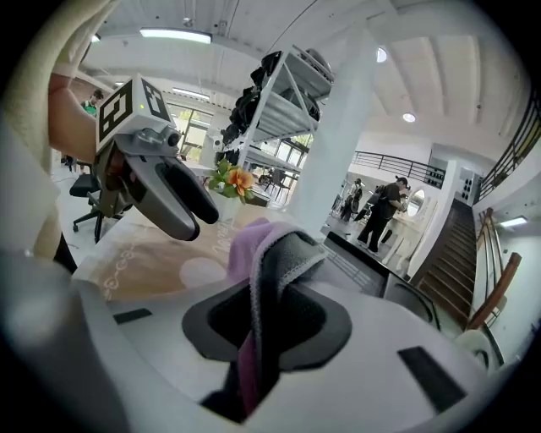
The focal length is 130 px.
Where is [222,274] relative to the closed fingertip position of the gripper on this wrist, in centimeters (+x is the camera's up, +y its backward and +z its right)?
(-3.6, -6.0, -6.3)

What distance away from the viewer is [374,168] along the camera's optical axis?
4706 mm

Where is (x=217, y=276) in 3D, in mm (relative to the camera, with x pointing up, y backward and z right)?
(-88, -160, -75)

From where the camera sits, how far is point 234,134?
1211 mm

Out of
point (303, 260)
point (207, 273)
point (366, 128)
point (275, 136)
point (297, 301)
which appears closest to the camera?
point (297, 301)

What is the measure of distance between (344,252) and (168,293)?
0.925 feet

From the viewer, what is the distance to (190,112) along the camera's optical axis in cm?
371.4

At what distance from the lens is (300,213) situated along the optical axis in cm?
88.6

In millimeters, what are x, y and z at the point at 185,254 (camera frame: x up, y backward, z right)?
(-64, -170, -132)

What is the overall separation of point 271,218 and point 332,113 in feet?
2.827

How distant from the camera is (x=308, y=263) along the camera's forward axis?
3.76 inches

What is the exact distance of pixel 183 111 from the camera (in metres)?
3.578

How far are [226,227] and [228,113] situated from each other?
557.8 centimetres

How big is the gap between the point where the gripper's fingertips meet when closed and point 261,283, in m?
0.023

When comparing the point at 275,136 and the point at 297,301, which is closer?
the point at 297,301

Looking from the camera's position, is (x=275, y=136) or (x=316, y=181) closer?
(x=316, y=181)

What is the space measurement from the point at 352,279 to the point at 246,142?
82.2 cm

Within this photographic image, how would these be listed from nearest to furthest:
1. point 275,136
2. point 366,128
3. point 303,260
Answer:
point 303,260 → point 275,136 → point 366,128

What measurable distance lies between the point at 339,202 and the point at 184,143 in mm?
6450

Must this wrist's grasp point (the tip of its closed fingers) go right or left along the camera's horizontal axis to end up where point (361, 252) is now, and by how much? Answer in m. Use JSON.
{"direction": "right", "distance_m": 0.180}

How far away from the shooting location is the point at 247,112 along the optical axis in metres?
0.673

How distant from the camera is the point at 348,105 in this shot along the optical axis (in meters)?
0.614

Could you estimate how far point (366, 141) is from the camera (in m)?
4.809

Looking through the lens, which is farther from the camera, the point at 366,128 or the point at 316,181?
the point at 366,128

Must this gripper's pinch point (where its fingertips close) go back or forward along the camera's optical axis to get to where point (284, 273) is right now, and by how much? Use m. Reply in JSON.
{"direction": "back", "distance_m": 0.020}

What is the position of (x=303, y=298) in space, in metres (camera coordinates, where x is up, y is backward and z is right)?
(-0.052, -0.069, 0.020)

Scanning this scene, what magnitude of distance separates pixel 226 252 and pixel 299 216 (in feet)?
2.401
